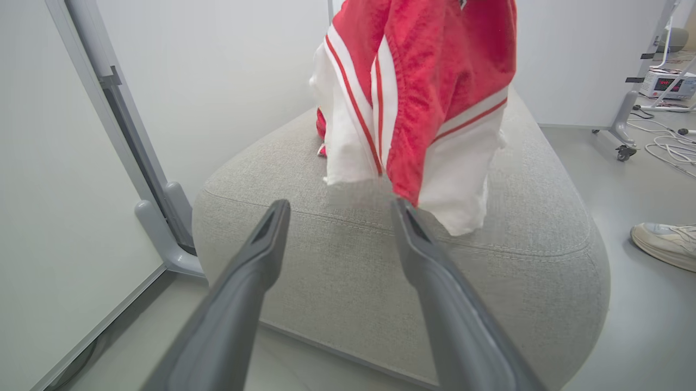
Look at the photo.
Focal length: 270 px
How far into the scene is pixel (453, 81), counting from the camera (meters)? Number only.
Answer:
0.176
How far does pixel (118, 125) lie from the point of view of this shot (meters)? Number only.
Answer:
0.504
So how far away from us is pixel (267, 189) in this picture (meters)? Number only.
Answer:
0.361
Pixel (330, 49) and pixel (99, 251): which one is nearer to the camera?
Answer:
pixel (330, 49)
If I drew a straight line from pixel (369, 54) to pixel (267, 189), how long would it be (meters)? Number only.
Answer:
0.234
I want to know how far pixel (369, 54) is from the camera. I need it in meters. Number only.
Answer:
0.189
